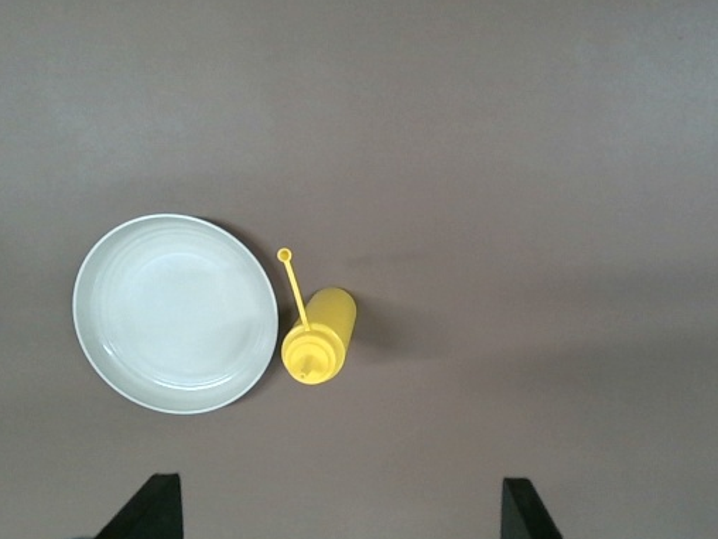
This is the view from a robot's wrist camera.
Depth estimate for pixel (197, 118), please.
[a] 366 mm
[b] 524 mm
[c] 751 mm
b
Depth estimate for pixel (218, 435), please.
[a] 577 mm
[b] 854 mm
a
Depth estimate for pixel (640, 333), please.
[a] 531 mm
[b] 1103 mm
a
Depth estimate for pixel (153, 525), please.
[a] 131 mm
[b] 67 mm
a
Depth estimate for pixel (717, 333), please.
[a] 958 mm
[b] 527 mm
b
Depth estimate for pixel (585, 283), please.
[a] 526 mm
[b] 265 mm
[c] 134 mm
a
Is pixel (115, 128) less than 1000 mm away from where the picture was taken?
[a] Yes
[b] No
a
